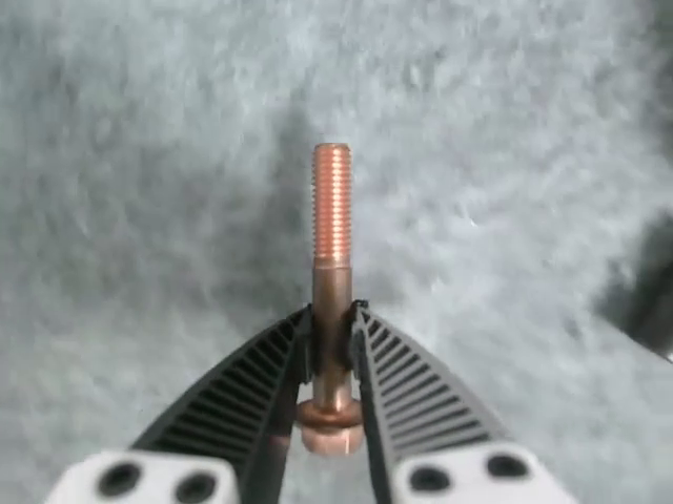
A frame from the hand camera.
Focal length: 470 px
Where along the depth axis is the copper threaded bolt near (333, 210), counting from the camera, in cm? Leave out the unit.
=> 12
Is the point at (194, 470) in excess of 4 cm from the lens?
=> Yes
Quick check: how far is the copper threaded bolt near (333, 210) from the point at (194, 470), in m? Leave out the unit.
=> 0.07
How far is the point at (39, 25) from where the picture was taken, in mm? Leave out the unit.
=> 132
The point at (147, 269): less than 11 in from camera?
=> Yes
